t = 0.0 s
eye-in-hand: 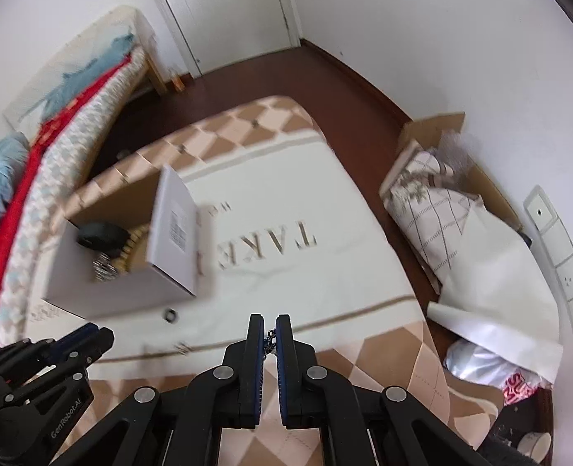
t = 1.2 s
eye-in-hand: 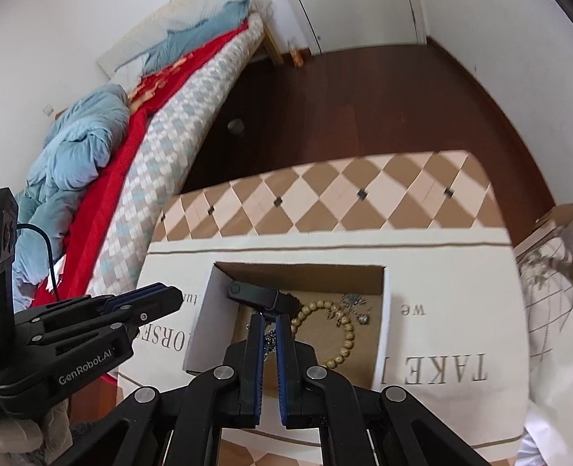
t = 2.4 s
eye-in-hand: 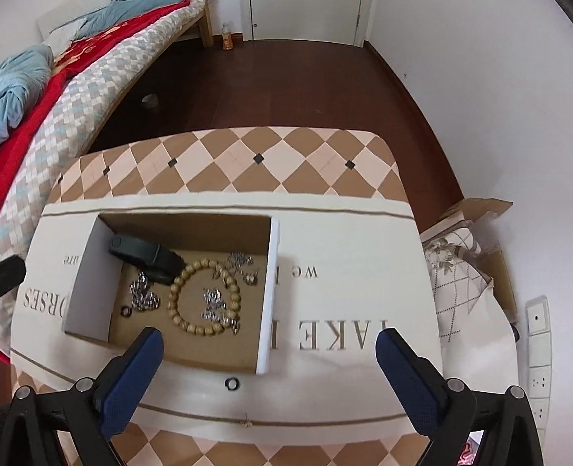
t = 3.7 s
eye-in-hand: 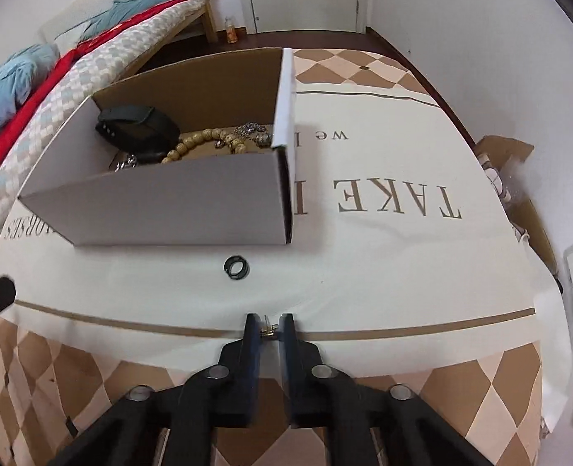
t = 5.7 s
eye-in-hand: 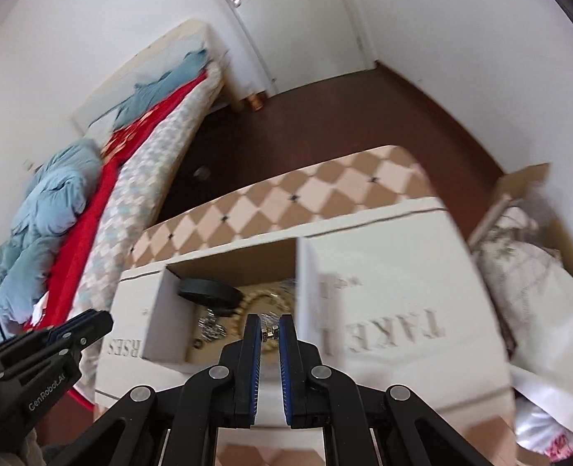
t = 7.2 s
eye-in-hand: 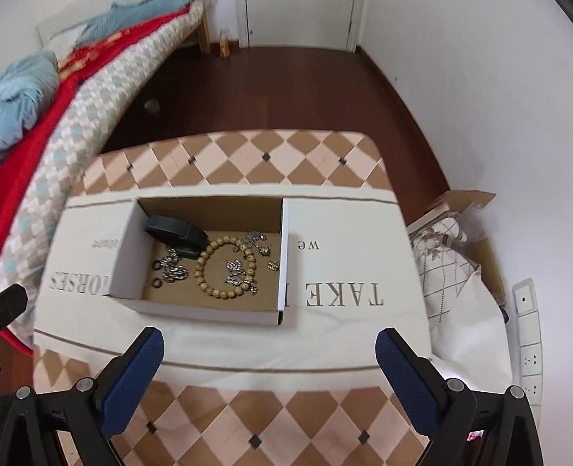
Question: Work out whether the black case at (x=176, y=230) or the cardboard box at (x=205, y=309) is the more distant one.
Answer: black case

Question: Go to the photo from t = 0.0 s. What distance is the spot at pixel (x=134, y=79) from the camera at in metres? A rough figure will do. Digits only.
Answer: 1.10

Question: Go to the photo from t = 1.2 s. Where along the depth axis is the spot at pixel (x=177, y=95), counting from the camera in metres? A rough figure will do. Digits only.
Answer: 0.75

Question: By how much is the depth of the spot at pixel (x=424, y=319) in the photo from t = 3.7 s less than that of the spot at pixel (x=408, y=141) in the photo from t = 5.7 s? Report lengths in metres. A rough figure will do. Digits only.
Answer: 0.93

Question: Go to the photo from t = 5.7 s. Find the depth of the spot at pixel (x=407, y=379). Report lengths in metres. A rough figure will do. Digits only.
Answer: 0.19

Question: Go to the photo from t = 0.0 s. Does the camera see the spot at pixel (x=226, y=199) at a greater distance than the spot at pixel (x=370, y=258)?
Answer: yes

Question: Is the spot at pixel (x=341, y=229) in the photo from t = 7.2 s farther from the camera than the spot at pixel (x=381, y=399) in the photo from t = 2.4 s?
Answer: yes

